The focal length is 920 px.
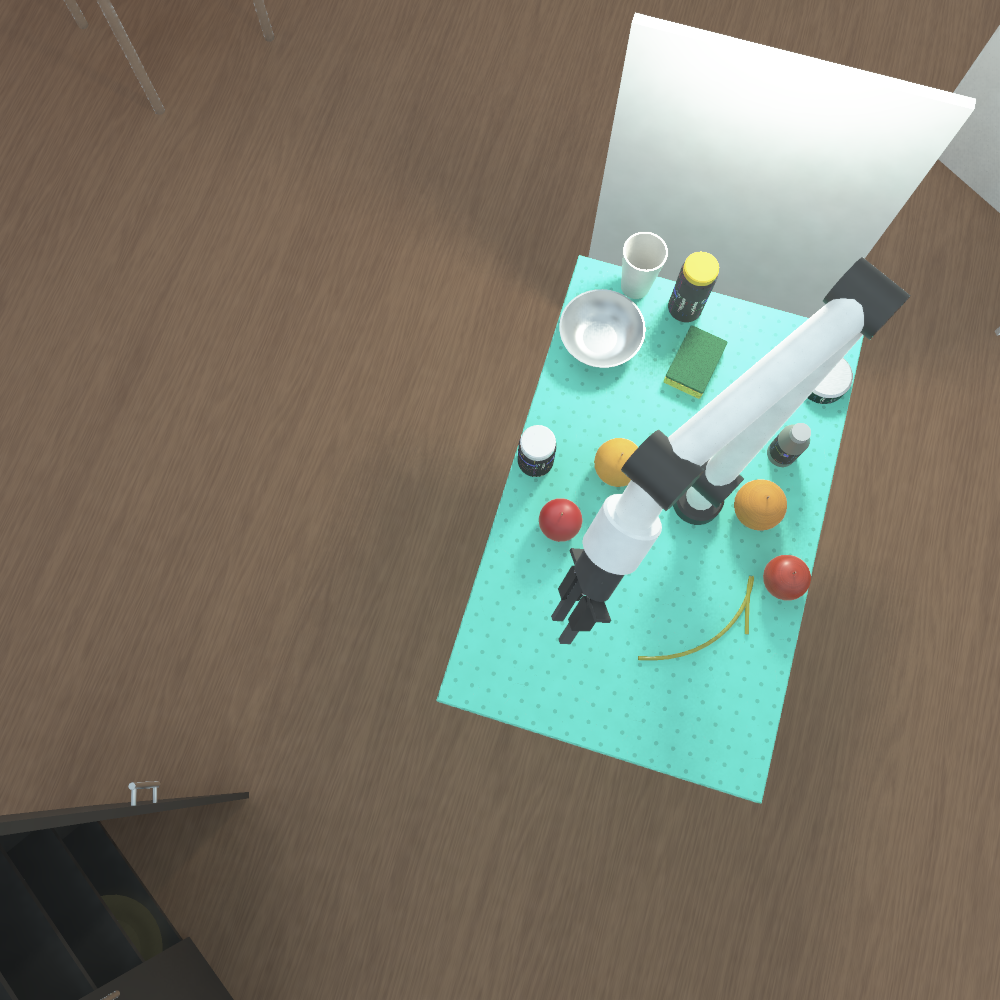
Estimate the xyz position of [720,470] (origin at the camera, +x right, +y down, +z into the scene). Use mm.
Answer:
(317, -42, 1320)

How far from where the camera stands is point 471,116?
255.9cm

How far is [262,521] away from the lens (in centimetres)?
223.7

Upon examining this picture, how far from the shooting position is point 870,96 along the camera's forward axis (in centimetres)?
142.1

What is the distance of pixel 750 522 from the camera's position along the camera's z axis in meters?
1.45

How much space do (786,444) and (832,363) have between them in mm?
399

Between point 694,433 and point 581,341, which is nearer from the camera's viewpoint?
point 694,433

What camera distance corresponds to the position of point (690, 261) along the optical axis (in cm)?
147.0

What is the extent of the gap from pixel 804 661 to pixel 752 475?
814mm

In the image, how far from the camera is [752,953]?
6.497 ft

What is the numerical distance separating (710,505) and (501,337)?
1.07m

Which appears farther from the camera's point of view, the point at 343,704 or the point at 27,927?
the point at 343,704

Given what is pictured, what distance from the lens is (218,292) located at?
7.893 ft

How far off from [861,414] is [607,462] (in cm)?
115.3

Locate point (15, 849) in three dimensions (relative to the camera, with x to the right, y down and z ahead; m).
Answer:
(-0.954, 0.688, 1.810)

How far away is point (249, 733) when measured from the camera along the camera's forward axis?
6.891 ft

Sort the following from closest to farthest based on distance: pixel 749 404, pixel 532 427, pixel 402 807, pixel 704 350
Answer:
pixel 749 404, pixel 532 427, pixel 704 350, pixel 402 807
